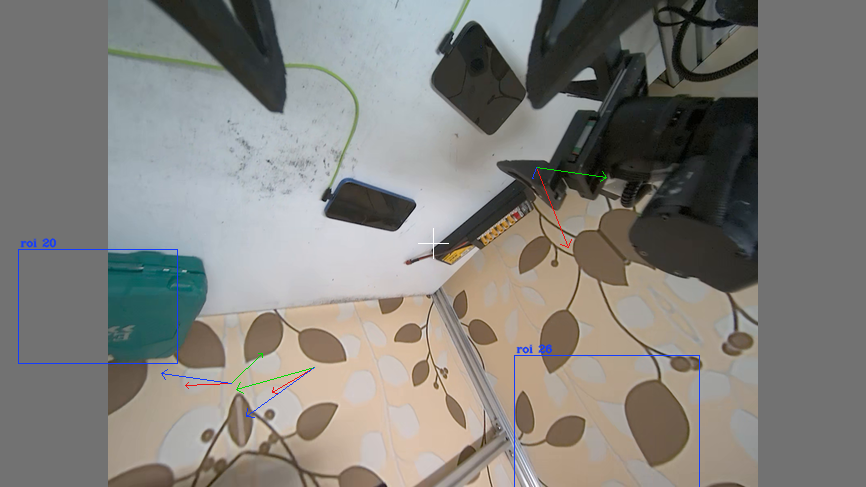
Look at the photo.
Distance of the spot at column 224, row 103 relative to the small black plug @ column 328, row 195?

Approx. 6.1 inches.

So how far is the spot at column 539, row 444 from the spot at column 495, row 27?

Approx. 32.4 inches.

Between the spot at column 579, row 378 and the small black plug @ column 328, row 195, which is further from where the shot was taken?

The spot at column 579, row 378.

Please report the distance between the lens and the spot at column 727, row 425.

Approx. 19.8 inches.

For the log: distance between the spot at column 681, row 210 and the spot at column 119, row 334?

Approx. 23.1 inches.

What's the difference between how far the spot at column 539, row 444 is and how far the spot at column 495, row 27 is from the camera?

Approx. 15.2 inches.

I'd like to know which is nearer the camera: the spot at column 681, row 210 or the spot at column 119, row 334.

The spot at column 681, row 210.

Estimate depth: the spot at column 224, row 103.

Approx. 9.5 inches.

